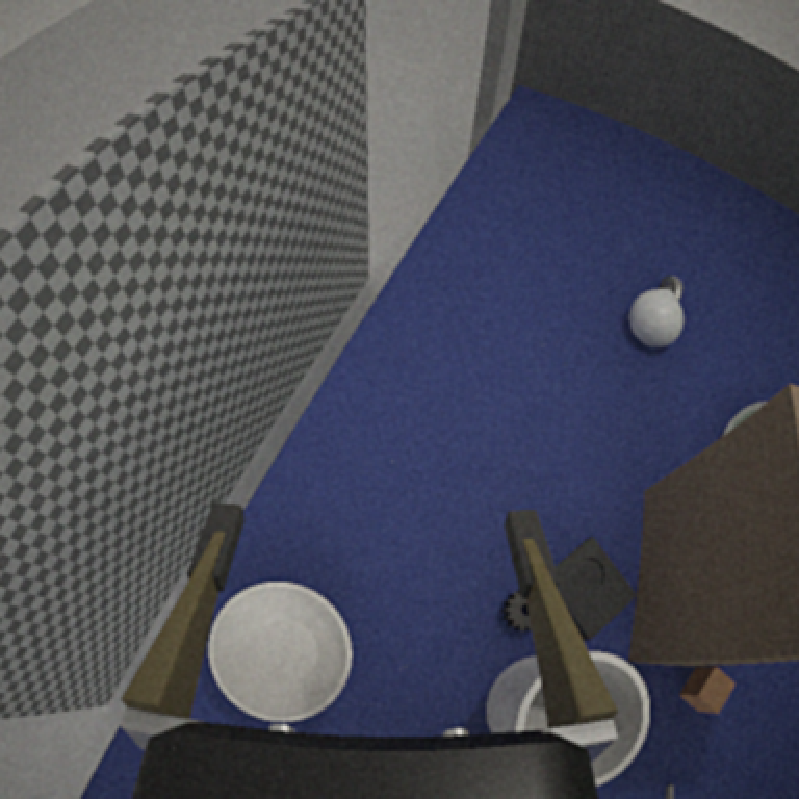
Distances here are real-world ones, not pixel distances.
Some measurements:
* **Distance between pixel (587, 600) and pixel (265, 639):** 23.8 cm
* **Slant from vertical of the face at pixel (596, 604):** 90 deg
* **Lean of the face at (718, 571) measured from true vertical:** 0 deg
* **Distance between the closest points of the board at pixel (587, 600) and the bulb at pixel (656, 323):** 19.7 cm
